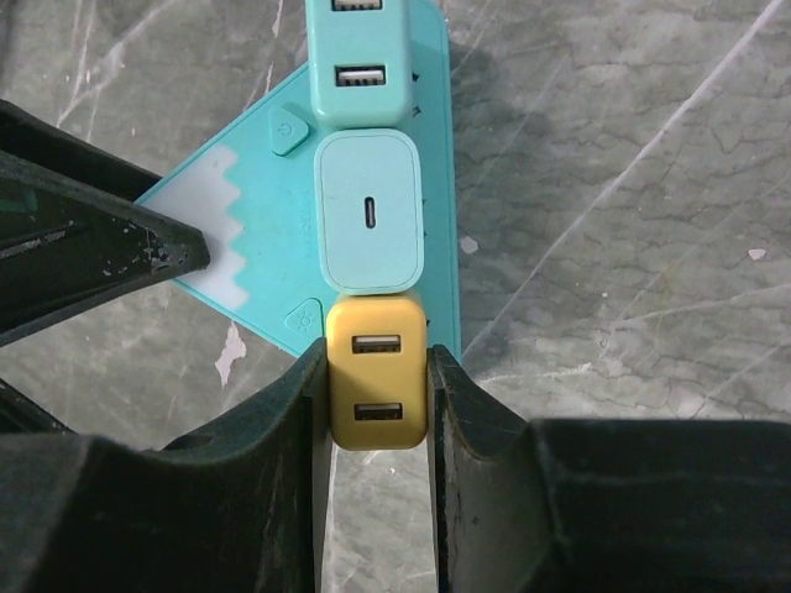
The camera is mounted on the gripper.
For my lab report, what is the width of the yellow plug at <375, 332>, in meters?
Roughly 0.025 meters.
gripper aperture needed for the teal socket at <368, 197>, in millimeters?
Roughly 27 millimeters.
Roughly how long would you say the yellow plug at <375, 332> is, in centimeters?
Roughly 4.2 centimeters.
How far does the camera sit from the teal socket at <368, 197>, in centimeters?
Roughly 12.4 centimeters.
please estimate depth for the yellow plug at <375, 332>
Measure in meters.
Roughly 0.127 meters.
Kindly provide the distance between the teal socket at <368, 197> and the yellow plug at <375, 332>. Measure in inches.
Roughly 1.4 inches.
